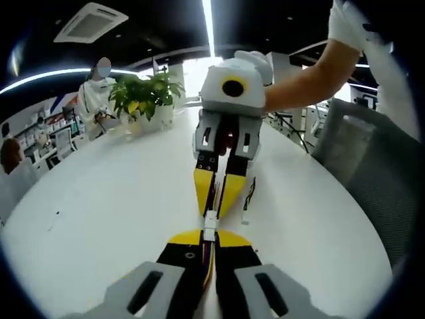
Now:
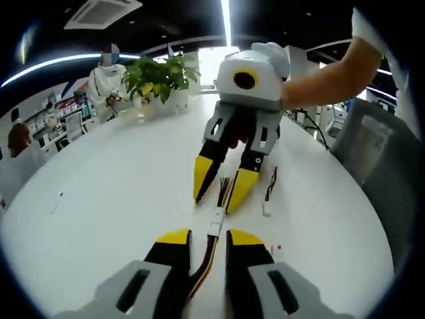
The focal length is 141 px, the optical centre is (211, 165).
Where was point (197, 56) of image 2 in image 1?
[182, 68]
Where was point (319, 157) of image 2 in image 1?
[300, 161]
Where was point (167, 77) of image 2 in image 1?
[152, 93]
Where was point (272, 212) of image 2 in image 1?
[252, 216]
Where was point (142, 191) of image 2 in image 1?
[134, 205]
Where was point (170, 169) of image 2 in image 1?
[158, 184]
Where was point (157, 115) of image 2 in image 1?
[144, 133]
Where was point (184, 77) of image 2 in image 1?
[169, 92]
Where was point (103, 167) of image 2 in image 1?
[96, 185]
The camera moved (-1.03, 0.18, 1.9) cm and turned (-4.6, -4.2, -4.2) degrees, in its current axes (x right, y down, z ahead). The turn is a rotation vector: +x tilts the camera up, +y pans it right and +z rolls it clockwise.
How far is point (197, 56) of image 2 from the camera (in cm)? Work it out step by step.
In image 1: (182, 68)
Lens distortion: too large to triangulate
Estimated depth ≈ 367.9 cm
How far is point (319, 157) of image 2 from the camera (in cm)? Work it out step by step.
In image 1: (300, 161)
Lens distortion: too large to triangulate
Estimated depth ≈ 23.2 cm
